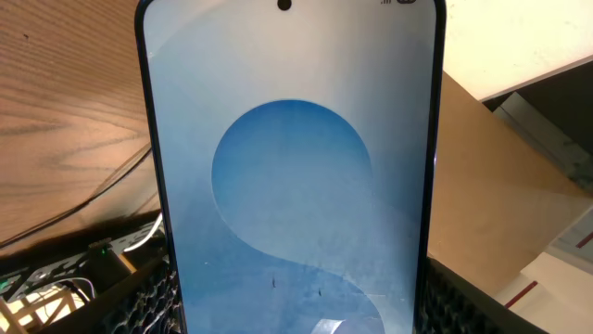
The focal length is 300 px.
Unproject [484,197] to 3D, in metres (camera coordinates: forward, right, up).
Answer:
(0.846, 0.524, -0.084)

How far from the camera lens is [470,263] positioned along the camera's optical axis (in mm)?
849

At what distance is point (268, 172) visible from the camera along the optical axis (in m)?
0.078

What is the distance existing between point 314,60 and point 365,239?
4.9cm

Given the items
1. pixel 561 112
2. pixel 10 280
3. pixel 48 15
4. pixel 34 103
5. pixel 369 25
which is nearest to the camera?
pixel 369 25

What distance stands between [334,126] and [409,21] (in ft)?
0.096

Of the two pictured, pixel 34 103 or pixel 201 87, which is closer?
pixel 201 87

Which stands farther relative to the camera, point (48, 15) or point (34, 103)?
point (34, 103)

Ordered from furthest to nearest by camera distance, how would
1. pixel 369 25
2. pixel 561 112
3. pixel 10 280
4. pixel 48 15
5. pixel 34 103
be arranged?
pixel 561 112, pixel 10 280, pixel 34 103, pixel 48 15, pixel 369 25

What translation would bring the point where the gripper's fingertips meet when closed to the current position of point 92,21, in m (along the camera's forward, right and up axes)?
(0.115, -0.145, 0.136)

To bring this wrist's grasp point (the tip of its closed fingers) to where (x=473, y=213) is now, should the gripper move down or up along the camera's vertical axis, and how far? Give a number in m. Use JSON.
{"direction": "down", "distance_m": 0.098}

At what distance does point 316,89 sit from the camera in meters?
0.073

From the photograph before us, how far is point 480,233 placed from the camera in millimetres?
845

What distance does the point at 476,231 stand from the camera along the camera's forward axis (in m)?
0.847

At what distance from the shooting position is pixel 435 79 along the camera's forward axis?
7.3 centimetres

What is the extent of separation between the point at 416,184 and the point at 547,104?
92.8cm

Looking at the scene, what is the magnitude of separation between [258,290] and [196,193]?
33mm

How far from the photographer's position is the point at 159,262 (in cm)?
8.5

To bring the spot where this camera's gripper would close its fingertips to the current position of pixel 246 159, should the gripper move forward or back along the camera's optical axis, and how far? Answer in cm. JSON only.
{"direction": "back", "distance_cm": 1.8}

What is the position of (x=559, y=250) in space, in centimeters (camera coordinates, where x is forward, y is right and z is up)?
(231.4, 202.3, -64.2)

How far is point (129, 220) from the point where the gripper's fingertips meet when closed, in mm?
545

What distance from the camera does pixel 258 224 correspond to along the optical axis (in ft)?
0.268

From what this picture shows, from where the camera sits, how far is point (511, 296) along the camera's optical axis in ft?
8.020

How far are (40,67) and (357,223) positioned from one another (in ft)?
0.806

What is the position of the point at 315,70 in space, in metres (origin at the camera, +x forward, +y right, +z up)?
(0.072, 0.004, 0.023)

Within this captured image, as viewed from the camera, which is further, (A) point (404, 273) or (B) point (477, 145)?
(B) point (477, 145)

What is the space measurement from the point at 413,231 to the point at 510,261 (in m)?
0.958
